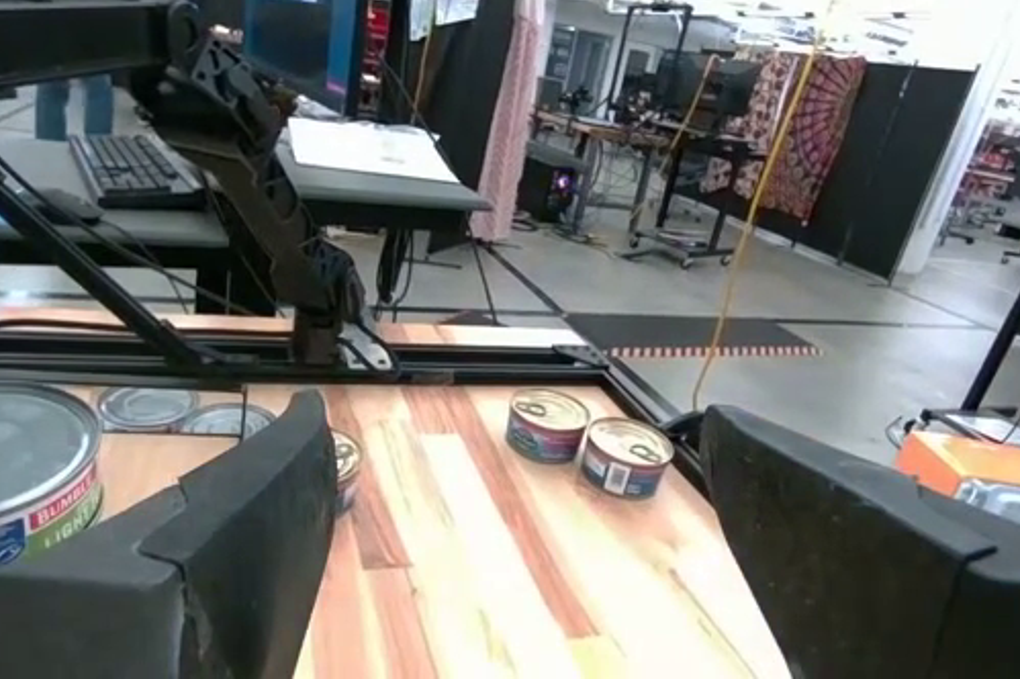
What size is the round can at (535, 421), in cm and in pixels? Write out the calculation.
Actual size ~ 7.7 cm
Edge pixels: (509, 413), (581, 437)
Apparent size = sqrt((581 - 509)**2 + (437 - 413)**2) = 76 px
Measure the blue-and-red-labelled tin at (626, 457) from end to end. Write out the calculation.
Actual size ~ 7.9 cm
Edge pixels: (586, 437), (661, 475)
Apparent size = sqrt((661 - 586)**2 + (475 - 437)**2) = 84 px
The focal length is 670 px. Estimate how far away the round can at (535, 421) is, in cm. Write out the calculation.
Distance from the camera = focal length * actual size / apparent size = 670 * 7.7 / 76 = 67.9 cm
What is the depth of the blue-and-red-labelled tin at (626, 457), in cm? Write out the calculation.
Distance from the camera = focal length * actual size / apparent size = 670 * 7.9 / 84 = 63.0 cm
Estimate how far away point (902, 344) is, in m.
4.067
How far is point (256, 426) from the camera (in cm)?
59.4
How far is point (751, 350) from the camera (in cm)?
354.2
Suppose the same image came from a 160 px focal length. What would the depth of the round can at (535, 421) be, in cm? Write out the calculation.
Distance from the camera = focal length * actual size / apparent size = 160 * 7.7 / 76 = 16.2 cm
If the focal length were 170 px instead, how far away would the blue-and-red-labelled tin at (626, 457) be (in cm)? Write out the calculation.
Distance from the camera = focal length * actual size / apparent size = 170 * 7.9 / 84 = 16.0 cm
